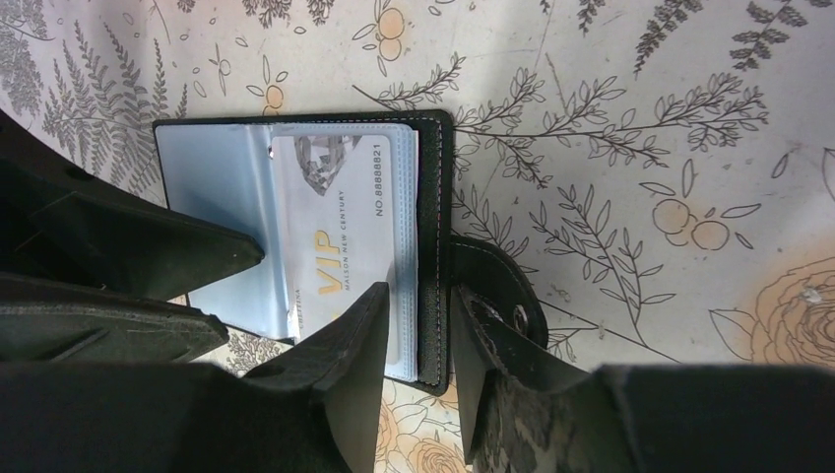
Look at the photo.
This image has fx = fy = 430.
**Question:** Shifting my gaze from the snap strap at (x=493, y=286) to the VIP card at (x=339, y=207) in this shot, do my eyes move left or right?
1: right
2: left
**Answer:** 2

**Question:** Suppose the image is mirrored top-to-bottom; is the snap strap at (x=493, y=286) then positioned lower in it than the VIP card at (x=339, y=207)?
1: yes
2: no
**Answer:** 2

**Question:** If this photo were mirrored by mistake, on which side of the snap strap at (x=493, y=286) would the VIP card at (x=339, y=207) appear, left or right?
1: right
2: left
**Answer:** 1

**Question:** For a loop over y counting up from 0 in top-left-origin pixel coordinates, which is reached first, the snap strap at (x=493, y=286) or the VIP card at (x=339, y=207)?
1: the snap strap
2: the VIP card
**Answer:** 2

